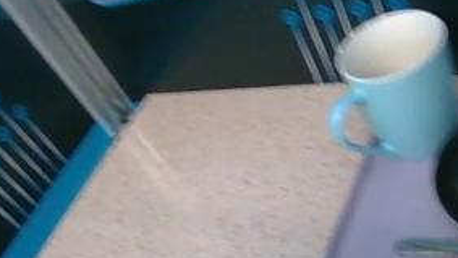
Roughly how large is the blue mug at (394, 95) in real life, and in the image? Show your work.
Actual size: about 11.6 cm
Edges: (394, 12), (394, 154)
Size in the image = 154 - 12 = 142 px
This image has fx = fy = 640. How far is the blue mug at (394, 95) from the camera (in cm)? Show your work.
Depth = focal length * actual size / size in the image = 640 * 11.6 / 142 = 52.3 cm
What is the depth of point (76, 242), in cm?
70.9
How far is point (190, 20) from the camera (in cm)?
70.1
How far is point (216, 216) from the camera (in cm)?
62.7
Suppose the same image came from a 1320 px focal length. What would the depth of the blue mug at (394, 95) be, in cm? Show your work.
Depth = focal length * actual size / size in the image = 1320 * 11.6 / 142 = 107.8 cm
